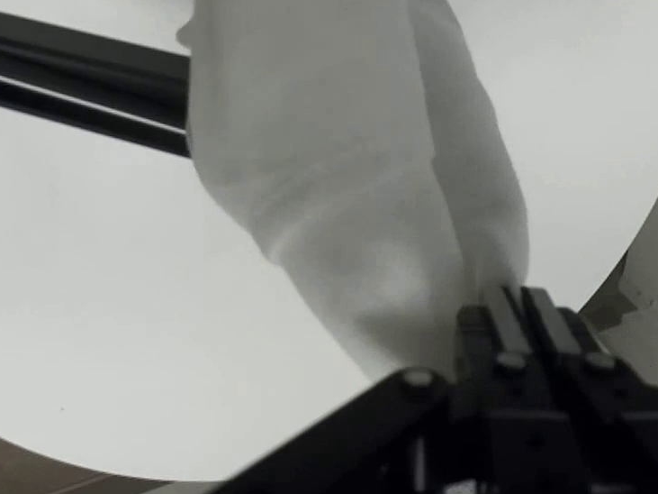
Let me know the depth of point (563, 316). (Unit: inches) 5.8 inches.
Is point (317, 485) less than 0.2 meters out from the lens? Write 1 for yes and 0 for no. 1
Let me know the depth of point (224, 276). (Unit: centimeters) 68.7 centimeters.
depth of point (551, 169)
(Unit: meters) 0.732 meters.
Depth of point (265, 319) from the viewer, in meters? 0.734 meters.
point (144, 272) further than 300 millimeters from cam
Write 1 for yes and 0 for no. 1
